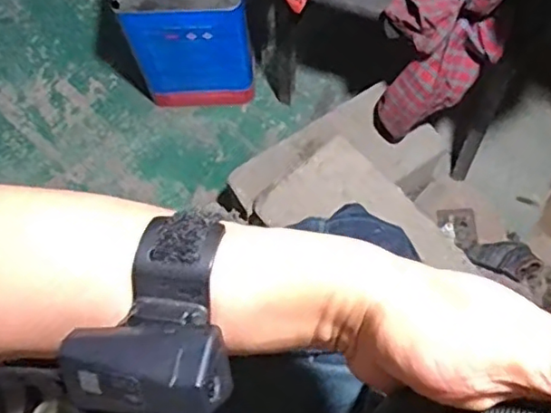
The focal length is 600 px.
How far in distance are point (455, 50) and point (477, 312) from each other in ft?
2.61

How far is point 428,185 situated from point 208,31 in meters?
0.53

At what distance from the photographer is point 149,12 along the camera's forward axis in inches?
42.20

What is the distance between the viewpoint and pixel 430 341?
227 millimetres

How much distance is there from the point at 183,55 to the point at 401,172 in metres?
0.49

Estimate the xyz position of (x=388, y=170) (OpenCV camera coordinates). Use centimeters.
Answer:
(22.2, -7.3, 114.9)

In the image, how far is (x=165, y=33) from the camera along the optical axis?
1119 millimetres

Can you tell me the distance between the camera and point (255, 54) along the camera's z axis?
1.39 metres

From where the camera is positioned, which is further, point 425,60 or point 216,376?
point 425,60

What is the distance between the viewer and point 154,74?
1.26 m

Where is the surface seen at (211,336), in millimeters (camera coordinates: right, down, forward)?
(-25, 52, 249)

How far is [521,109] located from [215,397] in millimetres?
1275

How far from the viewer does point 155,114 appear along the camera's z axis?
53.78 inches

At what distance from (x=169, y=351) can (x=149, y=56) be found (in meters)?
1.03

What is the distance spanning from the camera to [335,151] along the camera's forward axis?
1.04 meters

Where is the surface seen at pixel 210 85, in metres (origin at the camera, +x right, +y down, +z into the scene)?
(-0.133, -0.259, 1.261)

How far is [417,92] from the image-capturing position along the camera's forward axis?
990 millimetres

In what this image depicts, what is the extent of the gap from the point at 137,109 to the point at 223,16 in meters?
0.38

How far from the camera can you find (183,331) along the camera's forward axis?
0.836ft
